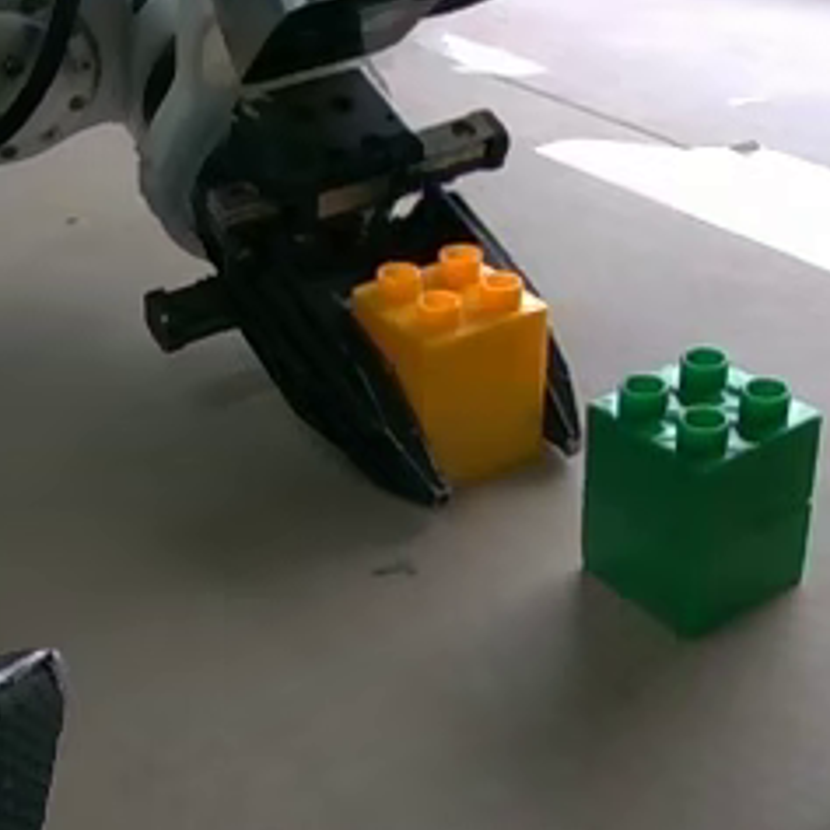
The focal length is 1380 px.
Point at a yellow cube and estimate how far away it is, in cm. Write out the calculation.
Pixel: (460, 334)
Endpoints: (426, 266), (529, 458)
Span in the image = sqrt((529 - 426)**2 + (458 - 266)**2) = 218 px
Real span ~ 4.9 cm
Depth = focal length * real span / span in the image = 1380 * 4.9 / 218 = 31.0 cm
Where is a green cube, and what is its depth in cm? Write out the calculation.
Pixel: (702, 446)
Endpoints: (687, 632), (711, 350)
Span in the image = sqrt((711 - 687)**2 + (632 - 350)**2) = 283 px
Real span ~ 5.3 cm
Depth = focal length * real span / span in the image = 1380 * 5.3 / 283 = 25.8 cm
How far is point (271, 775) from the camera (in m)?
0.237
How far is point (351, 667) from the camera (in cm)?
25.9
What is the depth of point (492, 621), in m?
0.269
